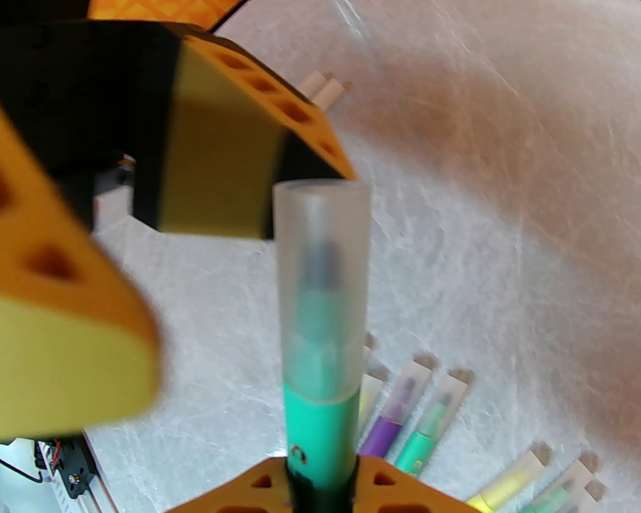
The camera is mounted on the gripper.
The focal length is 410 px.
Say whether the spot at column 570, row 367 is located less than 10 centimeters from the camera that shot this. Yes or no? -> No.
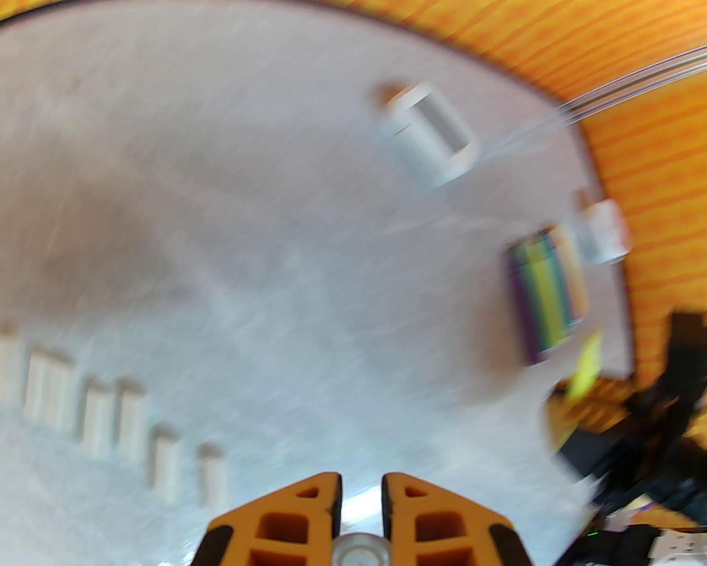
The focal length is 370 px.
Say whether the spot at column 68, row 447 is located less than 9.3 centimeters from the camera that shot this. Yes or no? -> No.
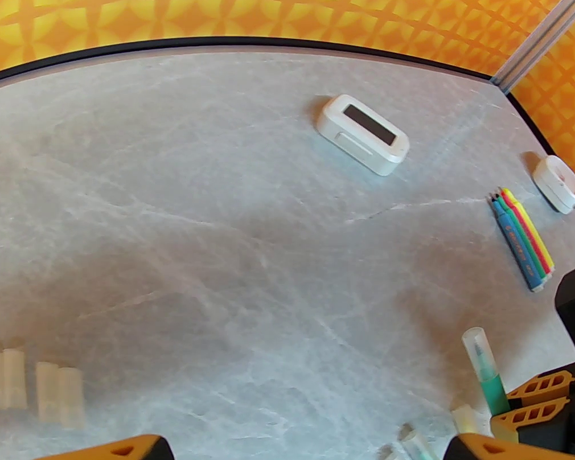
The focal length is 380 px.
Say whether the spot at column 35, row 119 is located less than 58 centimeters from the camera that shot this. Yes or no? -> Yes.
